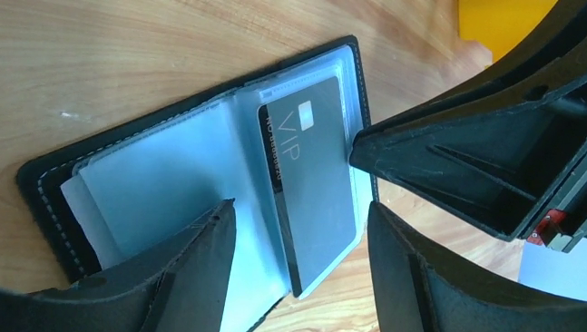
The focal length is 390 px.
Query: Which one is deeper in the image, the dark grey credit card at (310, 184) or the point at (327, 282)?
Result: the point at (327, 282)
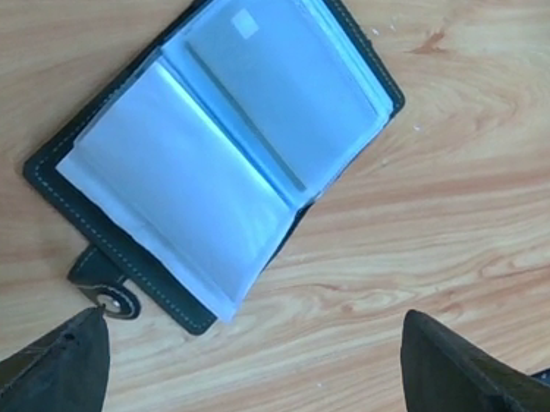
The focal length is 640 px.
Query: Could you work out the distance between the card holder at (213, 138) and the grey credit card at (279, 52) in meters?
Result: about 0.048 m
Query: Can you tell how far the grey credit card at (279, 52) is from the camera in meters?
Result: about 0.280 m
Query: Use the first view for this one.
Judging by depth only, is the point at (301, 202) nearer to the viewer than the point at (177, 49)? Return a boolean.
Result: false
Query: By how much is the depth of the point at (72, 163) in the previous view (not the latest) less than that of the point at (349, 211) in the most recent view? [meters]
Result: 0.209 m
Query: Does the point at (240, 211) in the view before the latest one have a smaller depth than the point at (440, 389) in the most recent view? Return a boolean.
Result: false
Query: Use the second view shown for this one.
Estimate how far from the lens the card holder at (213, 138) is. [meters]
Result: about 0.270 m
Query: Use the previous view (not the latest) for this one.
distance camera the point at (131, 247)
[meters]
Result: about 0.125 m
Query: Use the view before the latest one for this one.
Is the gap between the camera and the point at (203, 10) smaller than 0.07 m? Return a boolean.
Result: false
